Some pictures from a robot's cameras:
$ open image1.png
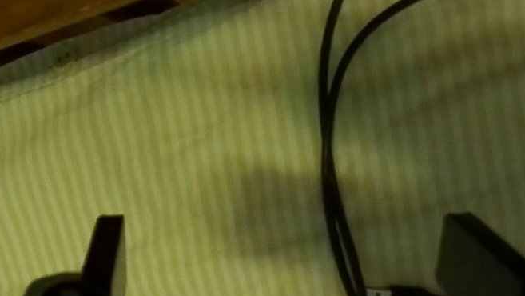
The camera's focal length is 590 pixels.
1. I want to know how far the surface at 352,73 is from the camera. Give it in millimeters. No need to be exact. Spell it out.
three hundred ten millimetres
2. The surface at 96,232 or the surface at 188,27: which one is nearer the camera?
the surface at 96,232
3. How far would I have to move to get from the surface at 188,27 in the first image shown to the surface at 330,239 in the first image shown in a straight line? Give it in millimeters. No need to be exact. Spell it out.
one hundred thirty-seven millimetres
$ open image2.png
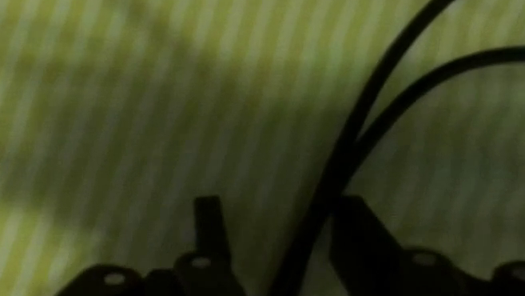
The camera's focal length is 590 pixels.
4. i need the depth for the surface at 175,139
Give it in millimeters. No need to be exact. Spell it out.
one hundred sixty-five millimetres
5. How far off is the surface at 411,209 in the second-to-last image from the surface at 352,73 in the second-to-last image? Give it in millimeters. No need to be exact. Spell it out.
seventy-five millimetres
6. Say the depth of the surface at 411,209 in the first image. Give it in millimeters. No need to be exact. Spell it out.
three hundred eight millimetres
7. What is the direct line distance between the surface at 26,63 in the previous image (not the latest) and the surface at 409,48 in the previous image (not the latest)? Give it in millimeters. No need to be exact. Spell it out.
two hundred eighteen millimetres
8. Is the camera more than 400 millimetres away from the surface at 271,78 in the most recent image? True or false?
false
